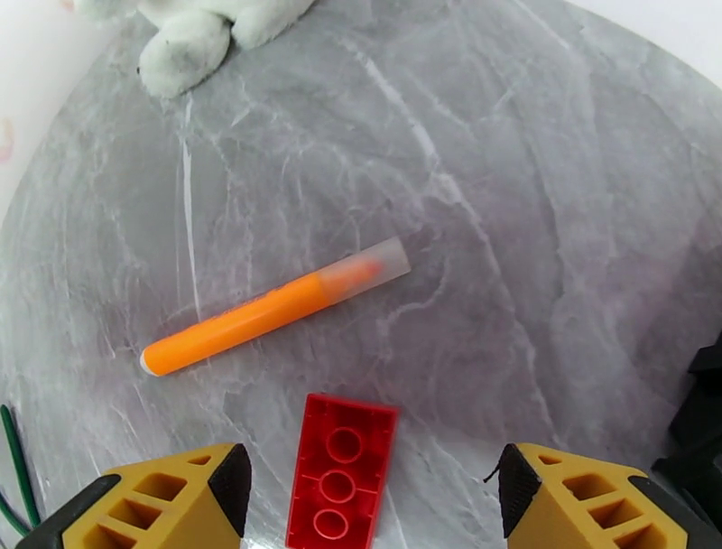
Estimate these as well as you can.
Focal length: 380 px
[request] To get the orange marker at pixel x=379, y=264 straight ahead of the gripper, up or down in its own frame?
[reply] Move the gripper up.
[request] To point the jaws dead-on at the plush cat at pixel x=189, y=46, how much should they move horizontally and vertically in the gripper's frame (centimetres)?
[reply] Move the gripper 11.2 centimetres to the left and 12.7 centimetres up.
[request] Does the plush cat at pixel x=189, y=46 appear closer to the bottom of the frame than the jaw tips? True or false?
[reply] False.
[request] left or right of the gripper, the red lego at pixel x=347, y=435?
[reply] Left, as far as I can tell.
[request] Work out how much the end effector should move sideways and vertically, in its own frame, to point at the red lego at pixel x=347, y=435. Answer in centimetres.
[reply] To center the red lego at pixel x=347, y=435 on the tool axis, the gripper moves 1.0 centimetres to the left and 2.2 centimetres down.
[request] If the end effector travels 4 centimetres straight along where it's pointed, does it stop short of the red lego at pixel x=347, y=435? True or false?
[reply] false
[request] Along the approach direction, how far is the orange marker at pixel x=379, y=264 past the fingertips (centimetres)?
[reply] 7.8 centimetres along the approach axis.
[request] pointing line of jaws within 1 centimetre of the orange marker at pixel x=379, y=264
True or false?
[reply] false
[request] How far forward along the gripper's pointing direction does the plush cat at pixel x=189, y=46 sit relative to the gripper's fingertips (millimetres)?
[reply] Estimated 163 millimetres.
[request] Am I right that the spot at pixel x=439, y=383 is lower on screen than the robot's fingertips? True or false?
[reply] False.
